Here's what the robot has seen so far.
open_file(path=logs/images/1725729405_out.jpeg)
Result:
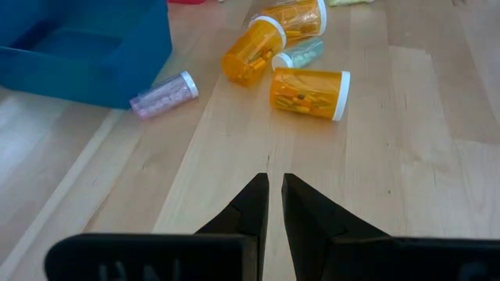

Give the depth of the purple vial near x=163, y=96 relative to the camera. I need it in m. 0.243
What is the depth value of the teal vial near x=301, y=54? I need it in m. 0.274
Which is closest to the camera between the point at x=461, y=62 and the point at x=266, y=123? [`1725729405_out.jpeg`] point at x=266, y=123
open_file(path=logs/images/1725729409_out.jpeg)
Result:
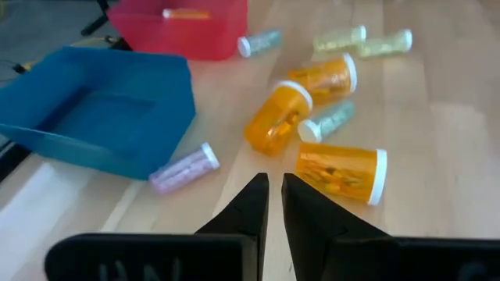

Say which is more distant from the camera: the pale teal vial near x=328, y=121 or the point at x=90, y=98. point at x=90, y=98
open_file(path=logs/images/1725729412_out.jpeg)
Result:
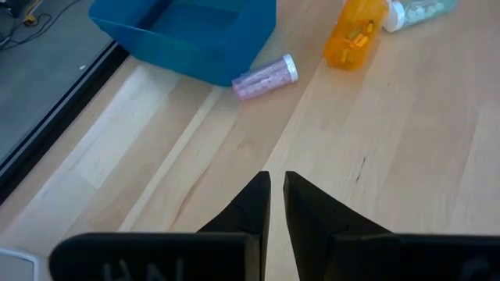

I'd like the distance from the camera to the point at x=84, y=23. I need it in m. 1.879
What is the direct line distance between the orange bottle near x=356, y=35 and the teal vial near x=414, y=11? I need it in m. 0.069
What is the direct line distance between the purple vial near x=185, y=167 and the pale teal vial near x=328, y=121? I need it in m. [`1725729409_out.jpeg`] 0.146
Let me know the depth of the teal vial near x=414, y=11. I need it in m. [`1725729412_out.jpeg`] 0.245
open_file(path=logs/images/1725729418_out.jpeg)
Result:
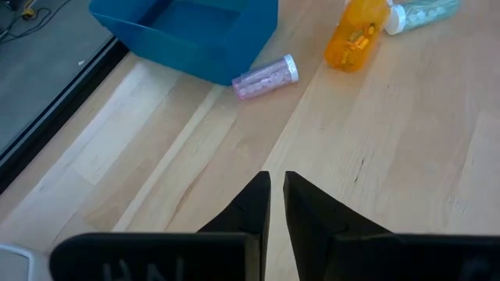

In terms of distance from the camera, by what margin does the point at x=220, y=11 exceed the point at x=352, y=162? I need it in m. 0.123
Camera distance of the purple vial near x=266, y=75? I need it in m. 0.244
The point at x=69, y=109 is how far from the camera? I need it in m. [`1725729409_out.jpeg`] 0.322
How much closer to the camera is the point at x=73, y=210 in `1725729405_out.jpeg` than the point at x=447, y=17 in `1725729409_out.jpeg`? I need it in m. 0.187
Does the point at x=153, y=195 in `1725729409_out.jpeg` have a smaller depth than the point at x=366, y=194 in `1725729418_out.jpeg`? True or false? False
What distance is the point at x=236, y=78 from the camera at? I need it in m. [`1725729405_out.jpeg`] 0.269
